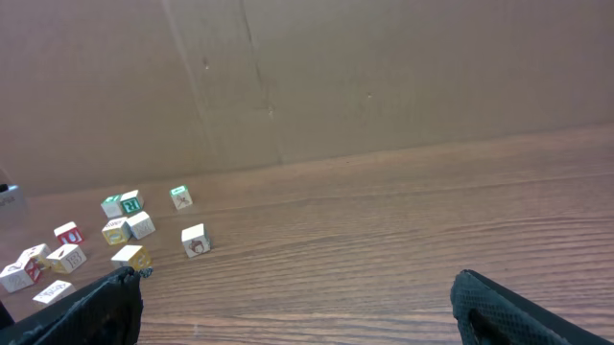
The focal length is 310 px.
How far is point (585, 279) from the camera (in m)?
0.277
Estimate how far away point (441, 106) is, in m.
0.560
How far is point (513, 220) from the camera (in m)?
0.363
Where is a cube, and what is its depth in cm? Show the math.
Location: (195, 236)
Endpoints: (191, 227), (200, 253)
Apparent size = √((200 − 191)² + (253 − 227)²) = 28 px
Physical size ≈ 3.8 cm
Depth = focal length × physical size / apparent size = 310 × 3.8 / 28 = 42.1 cm
